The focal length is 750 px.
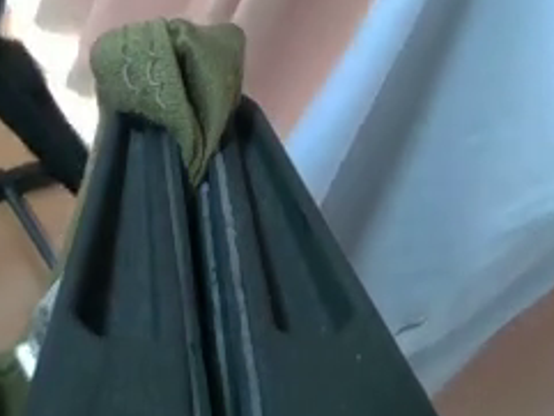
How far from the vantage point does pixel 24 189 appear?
41.99 inches

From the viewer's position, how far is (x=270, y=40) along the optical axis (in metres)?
0.88

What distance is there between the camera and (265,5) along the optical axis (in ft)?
2.83

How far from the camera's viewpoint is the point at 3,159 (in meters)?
1.08

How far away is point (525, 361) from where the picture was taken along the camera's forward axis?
0.88 m
